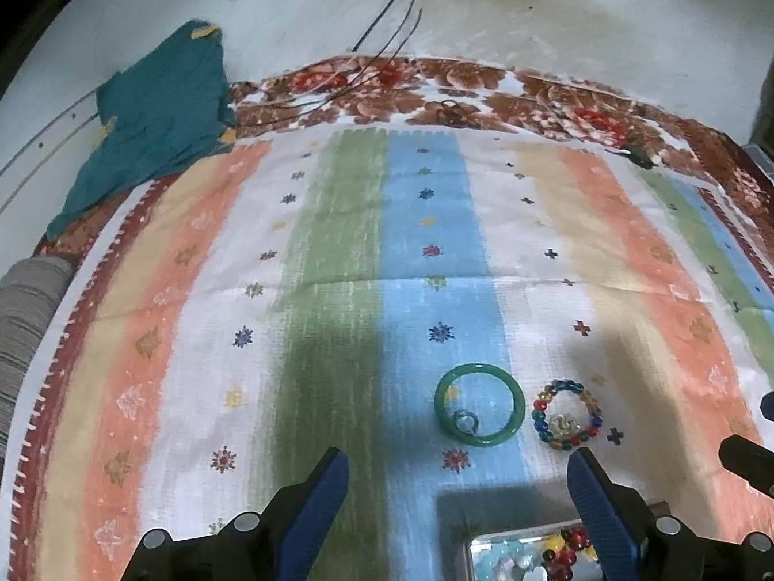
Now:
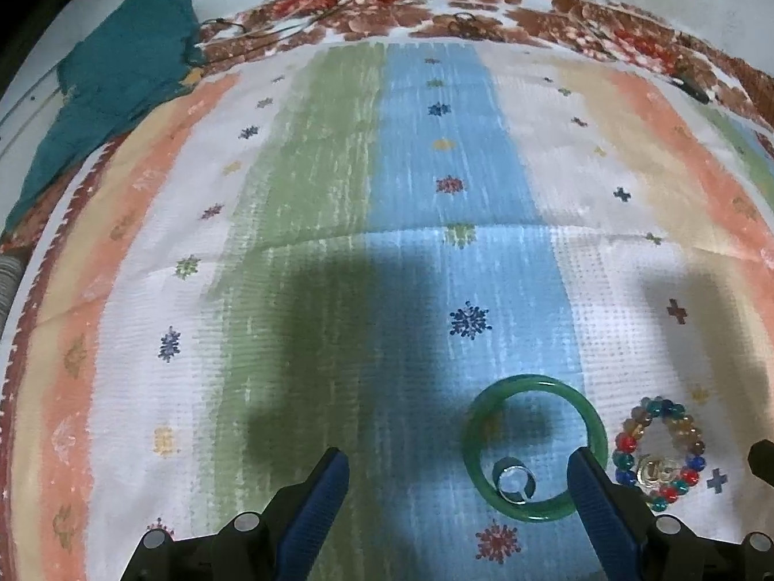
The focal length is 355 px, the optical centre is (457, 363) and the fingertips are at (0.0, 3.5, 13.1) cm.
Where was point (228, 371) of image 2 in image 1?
[289, 354]
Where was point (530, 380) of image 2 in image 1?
[477, 366]
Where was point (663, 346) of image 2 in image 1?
[569, 349]
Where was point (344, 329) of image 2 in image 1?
[364, 335]
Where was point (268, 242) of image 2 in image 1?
[312, 281]
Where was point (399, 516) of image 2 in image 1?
[394, 437]
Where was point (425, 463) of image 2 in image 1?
[411, 411]
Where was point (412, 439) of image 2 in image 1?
[403, 397]
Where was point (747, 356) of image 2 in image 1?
[644, 358]
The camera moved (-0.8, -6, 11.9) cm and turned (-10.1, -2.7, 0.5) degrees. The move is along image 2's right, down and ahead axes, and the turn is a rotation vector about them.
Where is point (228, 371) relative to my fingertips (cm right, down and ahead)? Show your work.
In image 1: (289, 354)
Lens distortion: too large to triangulate
Depth by eye ≈ 16.6 cm
Right of the camera ≈ -12.6 cm
Down from the camera ≈ 0.4 cm
From the fingertips = (right, down, depth) - fingertips = (-12.6, 0.4, 16.6) - (0.0, 3.5, 13.1) = (-12.6, -3.1, 3.5) cm
Is that point where the fingertips would close? no
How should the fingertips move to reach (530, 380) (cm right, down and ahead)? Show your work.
In image 1: (477, 366)
Lens distortion: small
Corrected for the turn = (477, 366) rotated by (10.1, 2.7, -0.5) degrees = (494, 302)
Parallax in y = 302 - 380 = -78 px
Pixels from centre = 302 - 363 = -61 px
Depth = (focal length * move down - pixels from centre * move ahead) / parallax = (355 * (-6) - (-61) * 11.9) / (-78) = (-2130 - (-725.9)) / (-78) = -1404.1 / (-78) = 18.0 cm
Right of the camera = (x - centre x) * depth / focal length = (530 - 457) * 18.0 / 355 = 3.7 cm
Down from the camera = (y - centre y) * depth / focal length = (380 - 363) * 18.0 / 355 = 0.9 cm
From the fingertips = (right, down, depth) - fingertips = (3.7, 0.9, 18.0) - (0.0, 3.5, 13.1) = (3.7, -2.6, 4.9) cm
Is that point where the fingertips would close? no
